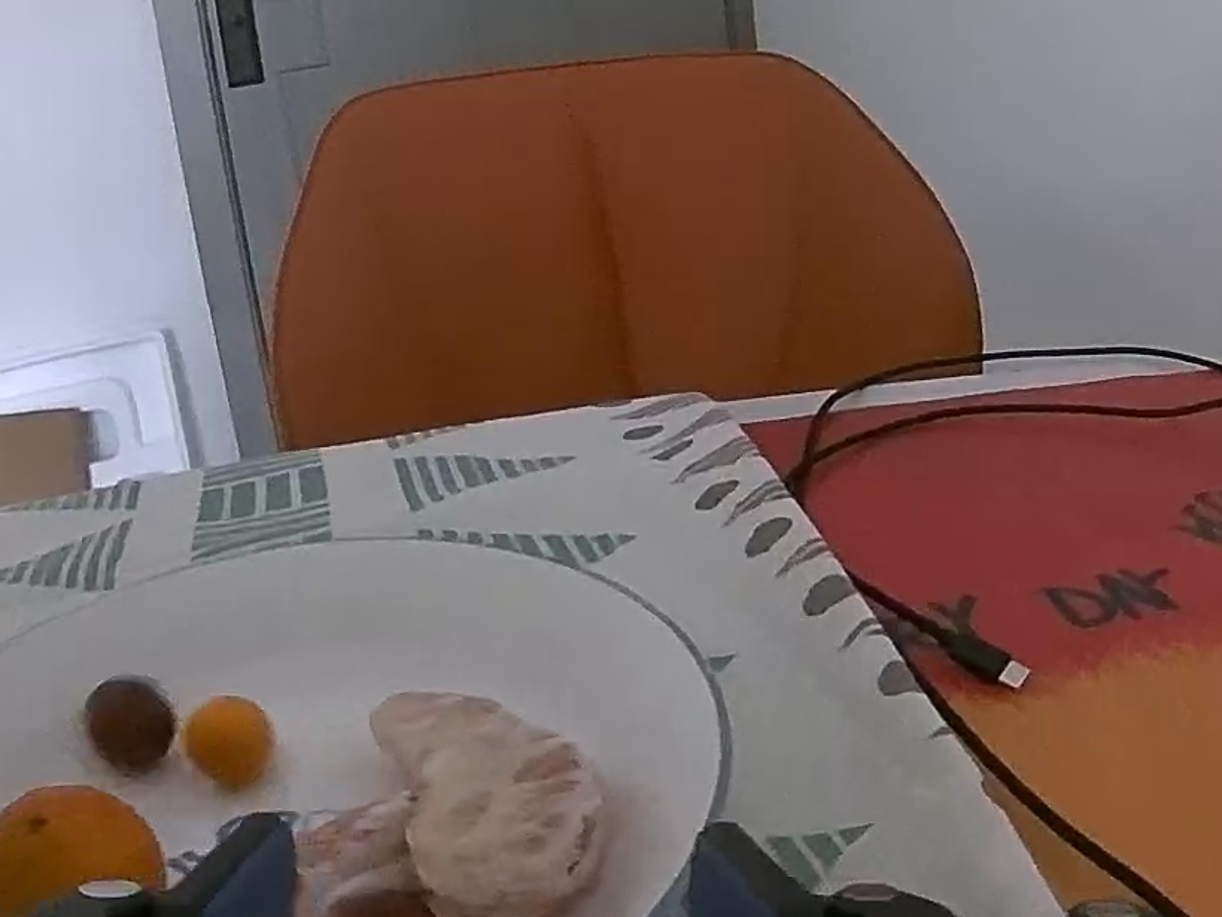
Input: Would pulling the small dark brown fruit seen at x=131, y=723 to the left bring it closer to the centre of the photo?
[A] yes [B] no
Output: [B] no
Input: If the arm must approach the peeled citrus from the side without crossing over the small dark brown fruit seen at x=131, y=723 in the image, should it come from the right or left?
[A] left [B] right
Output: [B] right
